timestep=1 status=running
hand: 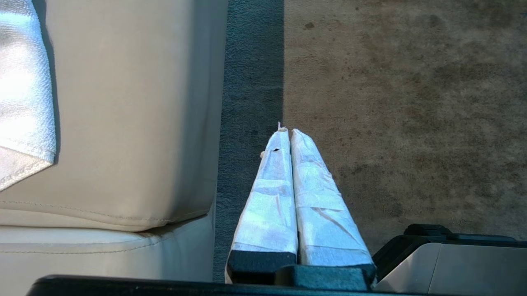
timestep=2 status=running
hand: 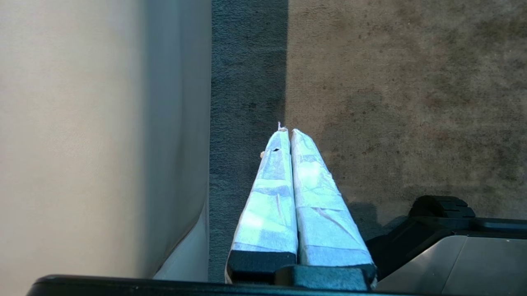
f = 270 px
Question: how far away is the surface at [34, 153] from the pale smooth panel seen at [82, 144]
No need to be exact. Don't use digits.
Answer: three centimetres

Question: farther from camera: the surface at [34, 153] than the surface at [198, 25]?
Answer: no

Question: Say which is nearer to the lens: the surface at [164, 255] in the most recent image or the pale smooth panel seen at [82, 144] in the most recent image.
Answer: the pale smooth panel seen at [82, 144] in the most recent image

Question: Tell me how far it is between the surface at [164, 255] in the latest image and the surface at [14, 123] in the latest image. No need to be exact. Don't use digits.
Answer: fourteen centimetres

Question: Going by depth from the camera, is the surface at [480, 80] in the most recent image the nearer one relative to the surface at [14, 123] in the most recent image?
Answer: no

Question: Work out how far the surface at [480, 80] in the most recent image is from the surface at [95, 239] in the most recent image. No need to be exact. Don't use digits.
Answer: seventy-three centimetres

